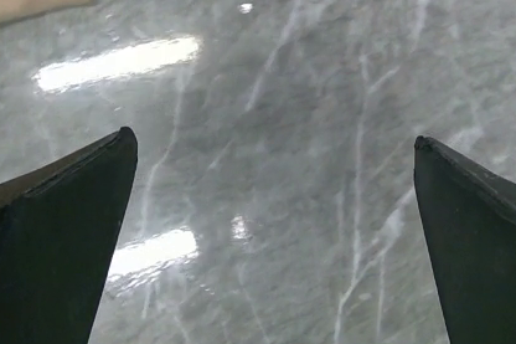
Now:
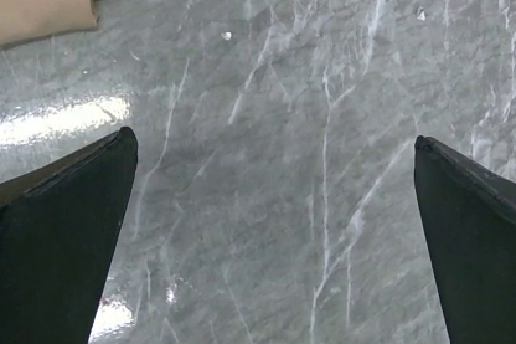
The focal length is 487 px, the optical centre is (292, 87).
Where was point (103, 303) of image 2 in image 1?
[109, 300]
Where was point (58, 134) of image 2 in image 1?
[58, 121]
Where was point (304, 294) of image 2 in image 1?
[329, 299]
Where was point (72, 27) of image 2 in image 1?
[64, 4]
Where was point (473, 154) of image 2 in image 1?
out of view
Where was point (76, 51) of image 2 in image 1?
[73, 29]
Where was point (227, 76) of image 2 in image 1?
[245, 55]
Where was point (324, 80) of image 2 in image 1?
[361, 59]
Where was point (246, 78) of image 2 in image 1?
[267, 58]
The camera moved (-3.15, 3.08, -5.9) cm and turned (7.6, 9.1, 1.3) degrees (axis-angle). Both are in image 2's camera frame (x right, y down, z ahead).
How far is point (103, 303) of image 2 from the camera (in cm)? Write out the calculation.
Same point in image 1: (109, 300)
Lens distortion: small
Without the rotation = (109, 300) rotated by (-7.6, -9.1, -1.3) degrees = (2, 410)
Shift in y = 410 - 303 = 107 px
Pixels from centre = 410 - 87 = 323 px
Depth = (focal length * move down - pixels from centre * move ahead) / shift = (487 * 3.08 - 323 * (-5.9)) / 107 = (1499.96 - (-1905.7)) / 107 = 3405.66 / 107 = 31.8 cm
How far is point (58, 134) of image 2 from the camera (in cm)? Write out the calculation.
Same point in image 1: (58, 121)
Lens distortion: small
Without the rotation = (58, 121) rotated by (-7.6, -9.1, -1.3) degrees = (-51, 201)
Shift in x = -51 - 58 = -109 px
Pixels from centre = -51 - 292 = -343 px
Depth = (focal length * move right - pixels from centre * move ahead) / shift = (487 * (-3.15) - (-343) * (-5.9)) / (-109) = (-1534.05 - 2023.7) / (-109) = -3557.75 / (-109) = 32.6 cm
